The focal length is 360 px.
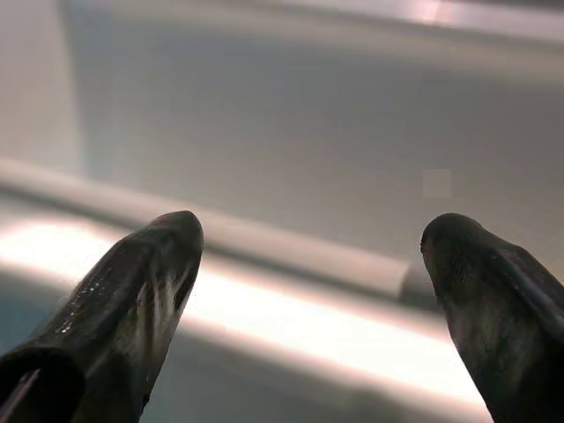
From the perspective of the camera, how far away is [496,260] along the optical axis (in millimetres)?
71

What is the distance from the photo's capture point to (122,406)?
6.2 centimetres

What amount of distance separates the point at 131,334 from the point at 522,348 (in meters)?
0.068

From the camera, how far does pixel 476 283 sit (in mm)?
74

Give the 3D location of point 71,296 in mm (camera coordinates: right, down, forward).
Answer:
(-37, 16, 64)

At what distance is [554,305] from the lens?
5.9 centimetres

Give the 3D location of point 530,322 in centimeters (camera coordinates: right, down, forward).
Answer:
(4.2, 2.0, 6.0)

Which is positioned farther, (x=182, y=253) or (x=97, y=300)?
(x=182, y=253)

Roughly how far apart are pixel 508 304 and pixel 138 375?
6.9cm

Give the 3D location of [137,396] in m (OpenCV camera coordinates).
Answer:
(-0.027, 0.036, 0.066)

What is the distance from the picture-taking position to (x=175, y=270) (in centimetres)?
8.0

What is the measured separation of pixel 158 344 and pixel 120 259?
0.065 feet

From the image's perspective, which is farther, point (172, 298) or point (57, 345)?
point (172, 298)

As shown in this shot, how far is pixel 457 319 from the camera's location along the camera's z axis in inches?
3.18

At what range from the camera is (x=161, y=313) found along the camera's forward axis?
0.242ft

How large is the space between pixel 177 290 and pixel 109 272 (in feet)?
0.067

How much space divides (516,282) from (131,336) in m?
0.069

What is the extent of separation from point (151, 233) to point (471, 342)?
7.4 centimetres

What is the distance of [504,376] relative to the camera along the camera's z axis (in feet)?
0.217

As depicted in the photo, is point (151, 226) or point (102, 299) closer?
point (102, 299)

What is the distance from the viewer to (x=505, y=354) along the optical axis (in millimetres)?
66
